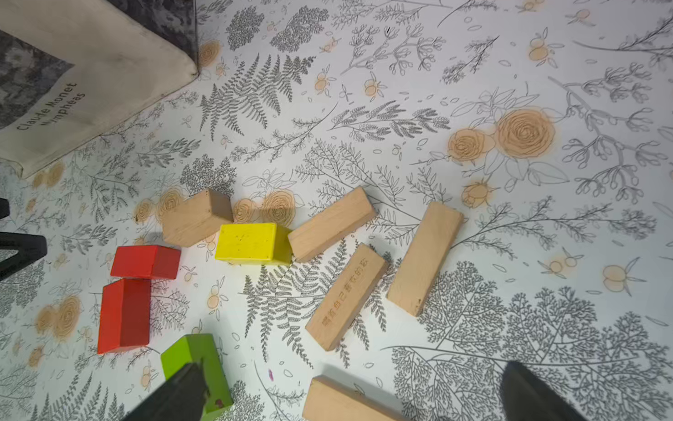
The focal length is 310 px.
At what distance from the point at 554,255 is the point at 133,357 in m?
0.382

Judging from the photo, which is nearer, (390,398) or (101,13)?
(390,398)

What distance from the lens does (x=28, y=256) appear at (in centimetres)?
23.3

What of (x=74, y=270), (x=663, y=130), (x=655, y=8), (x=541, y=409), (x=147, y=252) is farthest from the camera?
(x=74, y=270)

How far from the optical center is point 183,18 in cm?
42.0

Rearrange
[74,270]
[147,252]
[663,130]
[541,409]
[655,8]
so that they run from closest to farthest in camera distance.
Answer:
1. [541,409]
2. [663,130]
3. [655,8]
4. [147,252]
5. [74,270]

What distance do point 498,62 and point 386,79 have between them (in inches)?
3.77

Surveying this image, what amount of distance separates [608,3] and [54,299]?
0.632m

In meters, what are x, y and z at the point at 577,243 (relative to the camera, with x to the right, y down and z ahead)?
(0.157, 0.020, 0.193)

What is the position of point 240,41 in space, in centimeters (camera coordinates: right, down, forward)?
(-12.2, -20.2, 39.2)

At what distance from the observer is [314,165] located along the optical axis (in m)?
0.294

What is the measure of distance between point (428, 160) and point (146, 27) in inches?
13.77

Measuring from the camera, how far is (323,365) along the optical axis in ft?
0.781

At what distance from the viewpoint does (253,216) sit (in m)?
0.308

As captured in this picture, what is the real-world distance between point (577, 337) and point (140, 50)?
0.488 metres

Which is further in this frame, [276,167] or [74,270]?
[74,270]

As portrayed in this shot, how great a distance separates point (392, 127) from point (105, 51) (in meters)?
0.339

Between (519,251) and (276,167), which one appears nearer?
(519,251)

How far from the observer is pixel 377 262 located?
0.228 meters

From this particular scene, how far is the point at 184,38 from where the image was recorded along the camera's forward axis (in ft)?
1.327

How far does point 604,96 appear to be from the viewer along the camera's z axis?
0.688 ft

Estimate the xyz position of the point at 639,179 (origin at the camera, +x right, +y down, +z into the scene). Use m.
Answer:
(0.196, -0.019, 0.189)

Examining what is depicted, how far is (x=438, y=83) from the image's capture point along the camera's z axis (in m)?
0.265
